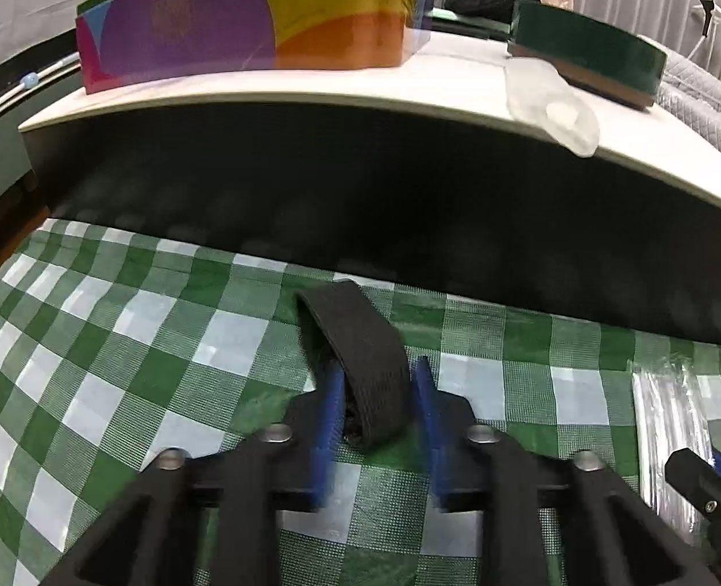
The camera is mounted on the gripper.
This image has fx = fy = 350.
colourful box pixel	(243,19)
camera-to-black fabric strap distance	11.8 centimetres
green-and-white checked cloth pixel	(94,363)
